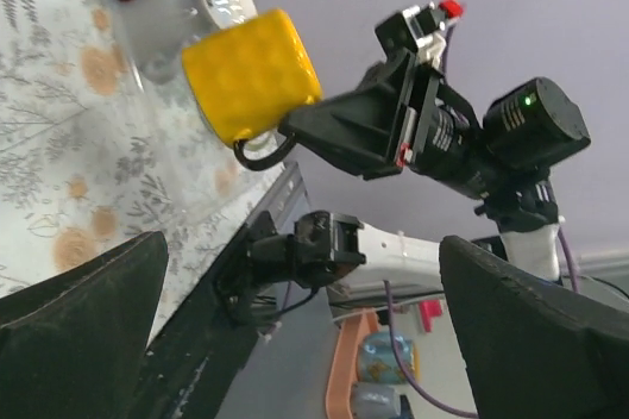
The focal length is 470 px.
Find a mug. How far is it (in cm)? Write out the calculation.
Pixel: (375, 401)
Edge pixels: (351, 402), (400, 402)
Size in the image = 400 - 351 = 49 px
Physical size ≈ 9.1 cm
Distance from the camera = focal length · physical size / size in the image = 470 · 9.1 / 49 = 87.3 cm
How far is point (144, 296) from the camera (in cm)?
12.9
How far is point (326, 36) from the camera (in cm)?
76.7
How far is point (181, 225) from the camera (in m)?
0.498
